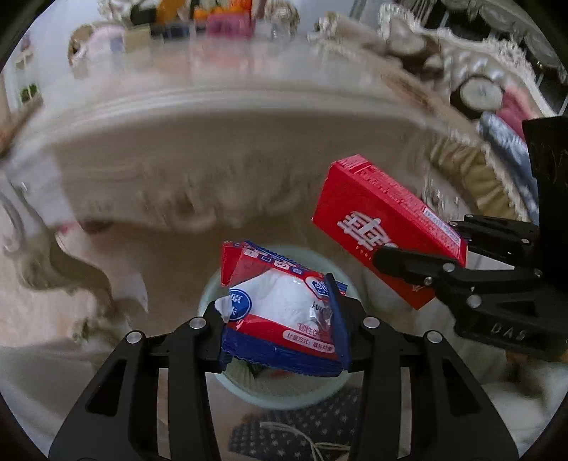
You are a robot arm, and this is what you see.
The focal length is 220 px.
[request] What depth would a depth sensor at the camera report for the pale green bin at (209, 294)? Use a full sentence.
[reply] The distance between the lens and the pale green bin at (209, 294) is 11.4 in.
[request] Tell me the distance from the viewpoint to the surface at (193, 387). Use a full sentence.
[reply] From where the picture was taken, the surface at (193, 387) is about 1.6 in away.
[request] Tell me the distance between the camera and the red box at (383, 227). Use a full sentence.
[reply] The depth at the red box at (383, 227) is 4.4 in.
[request] Next: the surface at (371, 248) or the surface at (161, 165), which is closer to the camera? Use a full sentence.
[reply] Of the surface at (371, 248) and the surface at (161, 165), the one in front from the camera's view is the surface at (371, 248).
[request] So how far is the surface at (193, 387) from the ornate cream table at (220, 99)? Use a full sentence.
[reply] As the crow flies, the surface at (193, 387) to the ornate cream table at (220, 99) is 6.5 in.
[request] Depth reading at the ornate cream table at (220, 99)? Use a full sentence.
[reply] Looking through the camera, the ornate cream table at (220, 99) is about 5.3 in away.
[request] Which sits further from the lens, the surface at (339, 325) or the surface at (378, 251)? Use a full sentence.
[reply] Of the surface at (378, 251) and the surface at (339, 325), the one with the larger depth is the surface at (378, 251).
[request] how far is the red box at (383, 227) from the surface at (280, 181) in real life
Use a full sentence.
[reply] distance from the surface at (280, 181) to the red box at (383, 227) is roughly 7.5 in
